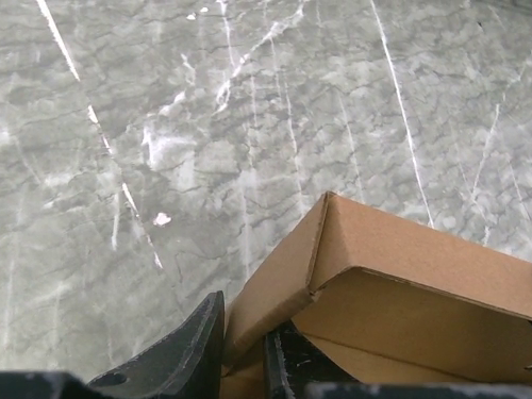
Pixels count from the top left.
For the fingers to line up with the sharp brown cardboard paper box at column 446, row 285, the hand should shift 0.04m to the right.
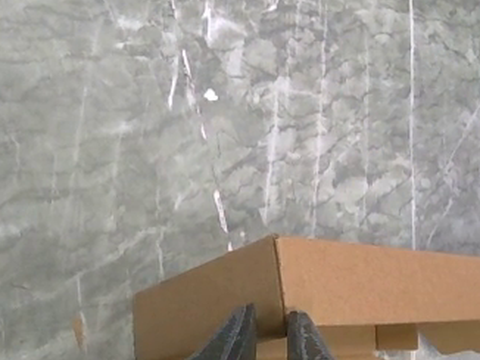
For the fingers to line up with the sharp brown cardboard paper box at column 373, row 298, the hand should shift 0.03m to the right.
